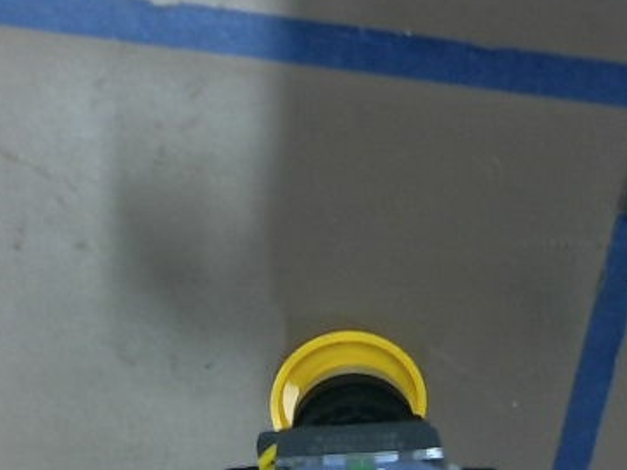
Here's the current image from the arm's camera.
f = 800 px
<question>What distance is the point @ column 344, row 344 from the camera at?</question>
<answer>19.8 cm.</answer>
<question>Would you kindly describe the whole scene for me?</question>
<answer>The view looks down on a plain greyish surface marked with strips of blue tape along the top and right. A round yellow object with a raised rim sits near the bottom, partly covered by a dark piece of equipment. A shadow falls across much of the surface.</answer>
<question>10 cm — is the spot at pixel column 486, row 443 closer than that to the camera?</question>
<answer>No.</answer>
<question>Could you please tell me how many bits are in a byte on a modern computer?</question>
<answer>Eight bits.</answer>
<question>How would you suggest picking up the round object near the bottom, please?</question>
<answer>Hold it gently by the rim.</answer>
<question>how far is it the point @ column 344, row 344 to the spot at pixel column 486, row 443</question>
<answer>5.0 cm.</answer>
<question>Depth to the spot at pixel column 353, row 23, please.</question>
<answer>18.0 cm.</answer>
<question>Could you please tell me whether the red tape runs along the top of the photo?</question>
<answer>It does, but the tape is blue.</answer>
